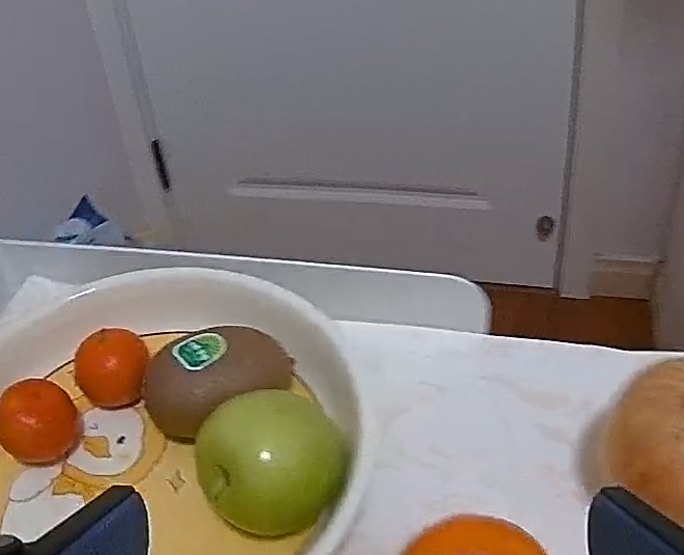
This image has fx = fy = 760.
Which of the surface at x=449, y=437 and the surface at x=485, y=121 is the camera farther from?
the surface at x=485, y=121
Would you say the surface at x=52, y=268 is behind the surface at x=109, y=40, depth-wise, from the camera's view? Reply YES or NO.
NO
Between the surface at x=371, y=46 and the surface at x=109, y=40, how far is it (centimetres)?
47 centimetres
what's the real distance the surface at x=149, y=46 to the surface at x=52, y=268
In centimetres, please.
100 centimetres
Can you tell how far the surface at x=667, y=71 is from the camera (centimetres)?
112 centimetres
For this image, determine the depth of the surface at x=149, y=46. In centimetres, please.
131 centimetres
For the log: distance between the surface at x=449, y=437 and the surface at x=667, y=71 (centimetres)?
101 centimetres
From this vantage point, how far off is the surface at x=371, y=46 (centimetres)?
122 centimetres
